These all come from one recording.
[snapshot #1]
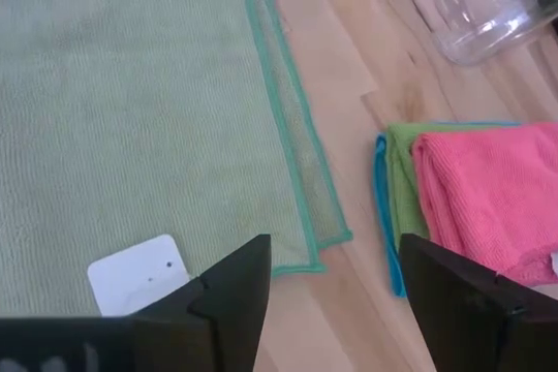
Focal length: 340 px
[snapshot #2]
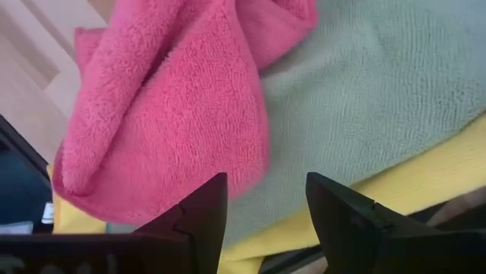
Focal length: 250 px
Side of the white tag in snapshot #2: left.
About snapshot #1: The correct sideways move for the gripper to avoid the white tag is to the right.
